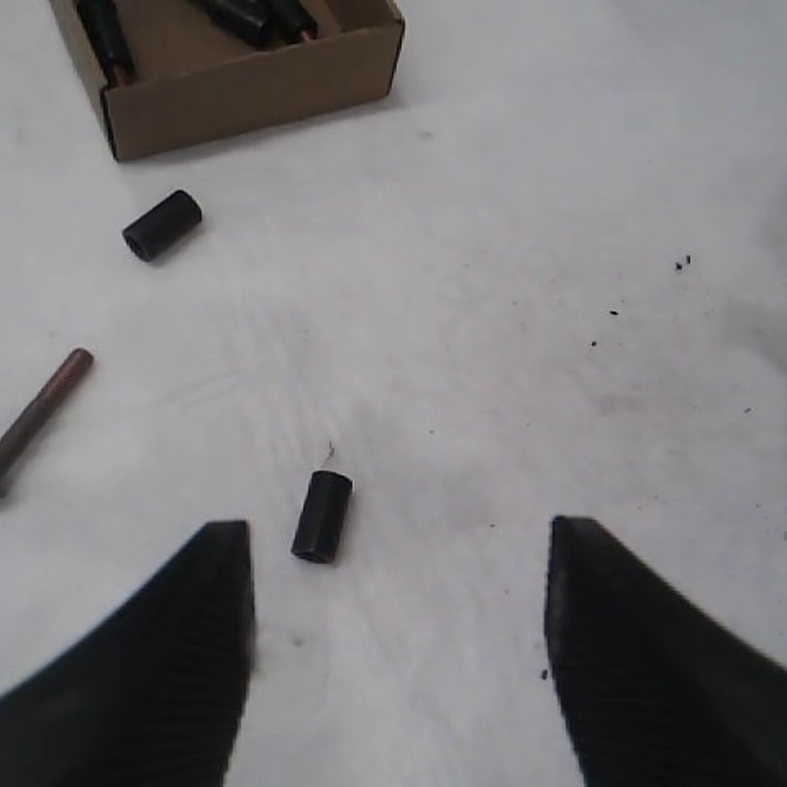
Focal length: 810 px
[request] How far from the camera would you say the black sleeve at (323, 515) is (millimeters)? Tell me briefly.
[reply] The depth of the black sleeve at (323, 515) is 317 mm.
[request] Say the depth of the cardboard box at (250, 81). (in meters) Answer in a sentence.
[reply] Along the camera's viewing axis, the cardboard box at (250, 81) is 0.380 m out.
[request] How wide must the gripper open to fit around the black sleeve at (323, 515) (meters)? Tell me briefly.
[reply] The width of the black sleeve at (323, 515) is 0.018 m.
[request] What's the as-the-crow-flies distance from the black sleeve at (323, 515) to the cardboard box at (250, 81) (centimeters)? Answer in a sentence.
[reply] The distance of the black sleeve at (323, 515) from the cardboard box at (250, 81) is about 20.5 cm.
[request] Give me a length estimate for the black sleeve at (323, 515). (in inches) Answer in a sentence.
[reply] Measured end to end, the black sleeve at (323, 515) is approximately 1.4 in.
